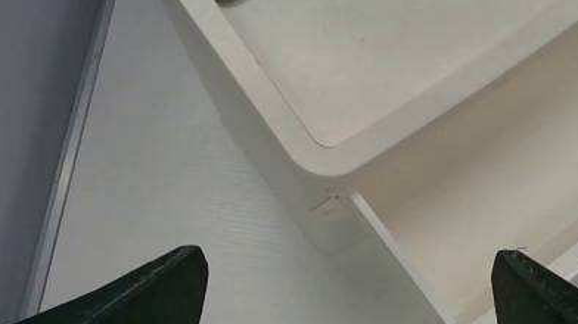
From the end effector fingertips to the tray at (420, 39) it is 198 millimeters.
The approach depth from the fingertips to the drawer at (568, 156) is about 180 millimeters.
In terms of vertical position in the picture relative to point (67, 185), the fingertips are further down.
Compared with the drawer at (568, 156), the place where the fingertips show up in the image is lower.
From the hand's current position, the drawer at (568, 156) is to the right.
